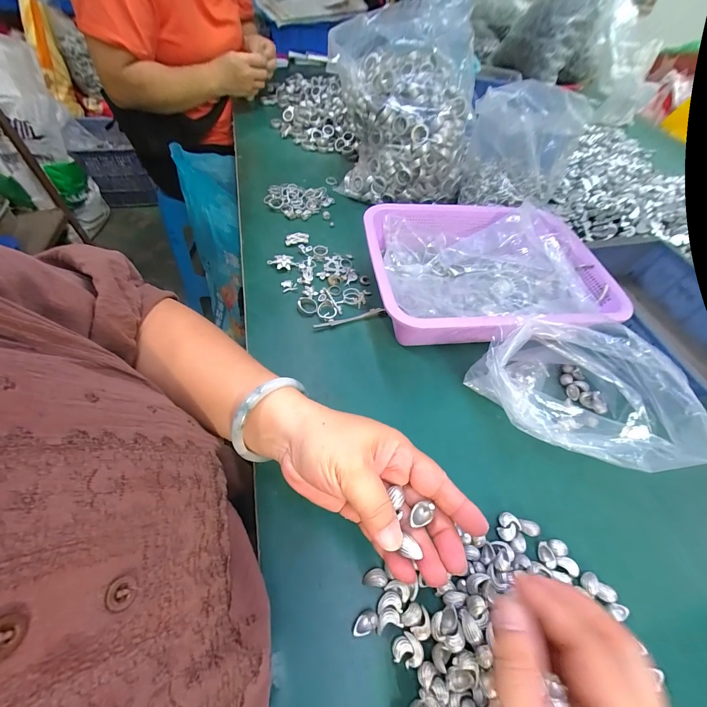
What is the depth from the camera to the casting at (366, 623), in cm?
23.7
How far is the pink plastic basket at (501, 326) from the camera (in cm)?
41.9
